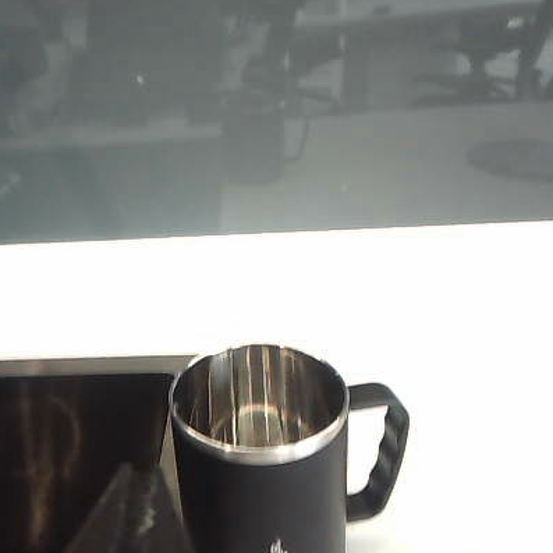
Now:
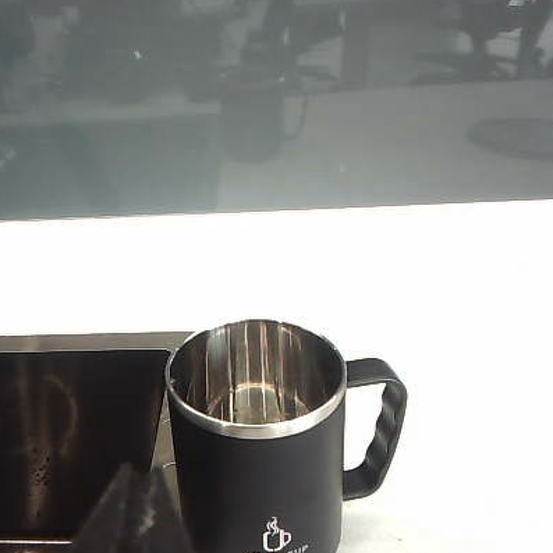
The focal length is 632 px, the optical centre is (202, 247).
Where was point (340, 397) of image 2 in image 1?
[343, 421]
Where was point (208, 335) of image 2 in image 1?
[210, 359]
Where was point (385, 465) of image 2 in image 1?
[388, 488]
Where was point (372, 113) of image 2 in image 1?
[373, 135]
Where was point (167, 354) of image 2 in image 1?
[170, 378]
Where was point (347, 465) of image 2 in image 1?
[350, 489]
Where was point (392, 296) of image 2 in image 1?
[395, 316]
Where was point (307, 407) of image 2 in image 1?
[309, 430]
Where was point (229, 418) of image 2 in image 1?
[232, 441]
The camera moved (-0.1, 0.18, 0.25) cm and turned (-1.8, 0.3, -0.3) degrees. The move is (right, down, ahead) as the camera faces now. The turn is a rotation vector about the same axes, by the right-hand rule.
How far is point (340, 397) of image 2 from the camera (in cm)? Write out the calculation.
In image 1: (343, 421)
Lens distortion: small
Without the rotation = (343, 421) rotated by (1.8, -0.3, 0.3) degrees = (338, 400)
Disparity in y = 400 - 397 = 3 px, too small to triangulate
Estimated depth ≈ 27.9 cm
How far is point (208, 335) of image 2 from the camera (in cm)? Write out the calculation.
In image 1: (210, 359)
Lens distortion: small
Without the rotation = (210, 359) rotated by (1.8, -0.3, 0.3) degrees = (206, 339)
Disparity in y = 339 - 335 = 4 px, too small to triangulate
Estimated depth ≈ 32.8 cm
